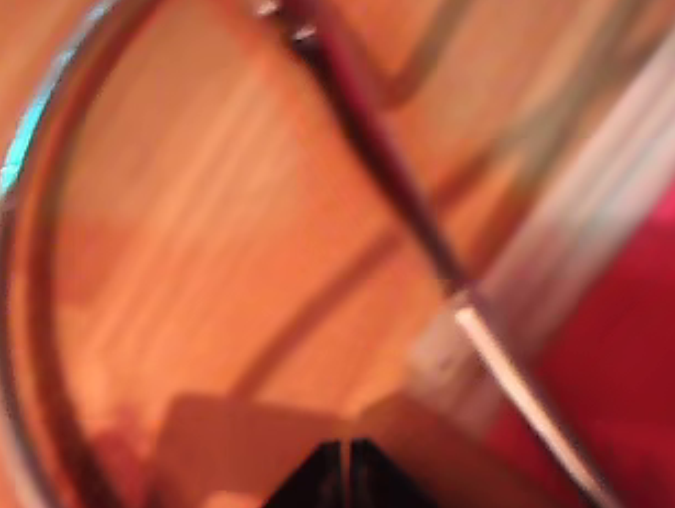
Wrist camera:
### Give the depth of the spot at pixel (25, 194) relative to the camera. I need it in m.
0.170 m

### From the camera's point of view, is the spot at pixel (515, 218) or the spot at pixel (27, 181) farther away?
the spot at pixel (27, 181)

### What is the true 3D distance from the spot at pixel (530, 42) to the spot at pixel (515, 218), in m?
0.028 m

### Guess how far the spot at pixel (429, 163) is from the lens. I need it in m.
0.148 m

### Say the depth of the spot at pixel (102, 467). I need it in m.
0.148 m

### What's the depth to the spot at pixel (530, 42), in m?
0.149 m

### camera to the spot at pixel (568, 313) distance pls
I need it in m.
0.133 m

